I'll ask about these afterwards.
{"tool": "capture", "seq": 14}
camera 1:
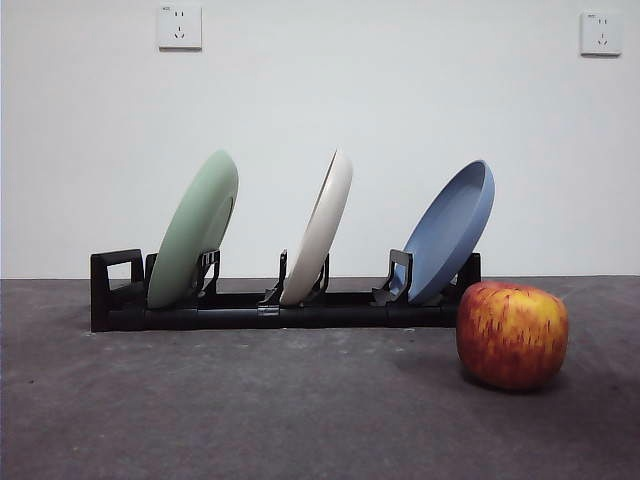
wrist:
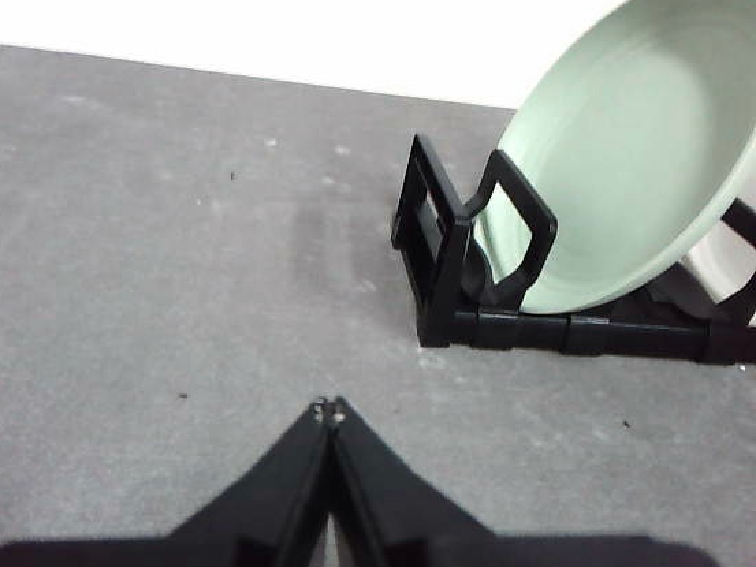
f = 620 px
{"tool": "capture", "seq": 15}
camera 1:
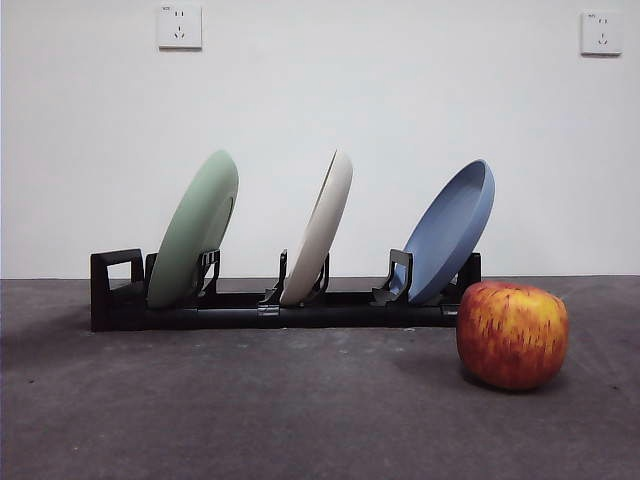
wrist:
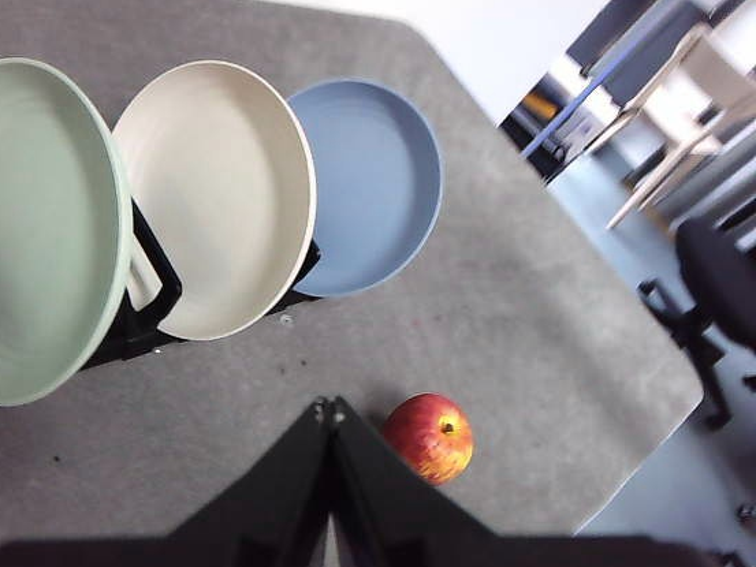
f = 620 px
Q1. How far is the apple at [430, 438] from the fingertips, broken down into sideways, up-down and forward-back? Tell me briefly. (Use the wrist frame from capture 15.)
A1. To get to the apple at [430, 438]: 80 millimeters right, 208 millimeters down and 305 millimeters forward.

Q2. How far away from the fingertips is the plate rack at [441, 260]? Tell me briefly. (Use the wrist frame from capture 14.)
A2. roughly 195 millimeters

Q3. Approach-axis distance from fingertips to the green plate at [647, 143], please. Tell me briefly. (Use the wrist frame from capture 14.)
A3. About 229 millimeters.

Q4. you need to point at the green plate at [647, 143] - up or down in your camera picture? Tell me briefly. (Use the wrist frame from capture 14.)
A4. Go up to aim at the green plate at [647, 143].

